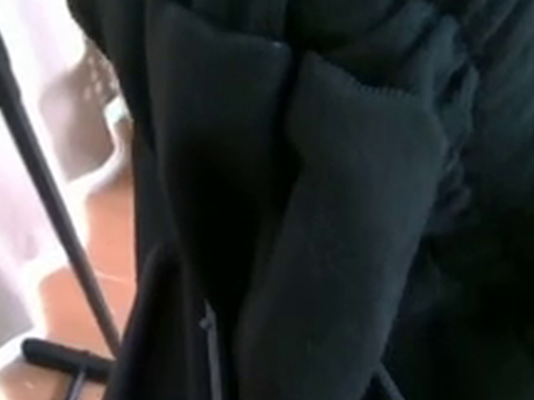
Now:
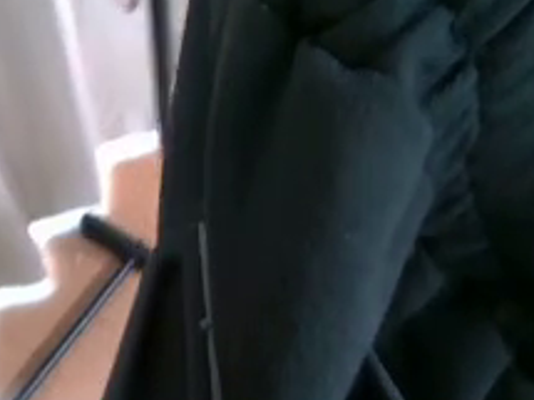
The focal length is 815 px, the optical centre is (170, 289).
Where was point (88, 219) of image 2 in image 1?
[28, 345]
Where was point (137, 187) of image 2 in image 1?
[68, 299]
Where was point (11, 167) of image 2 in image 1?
out of view
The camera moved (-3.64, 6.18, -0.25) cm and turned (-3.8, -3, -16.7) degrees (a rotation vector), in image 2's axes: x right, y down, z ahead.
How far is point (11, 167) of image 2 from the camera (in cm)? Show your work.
Match in image 1: out of view, so can't triangulate
Estimated depth ≈ 127.5 cm
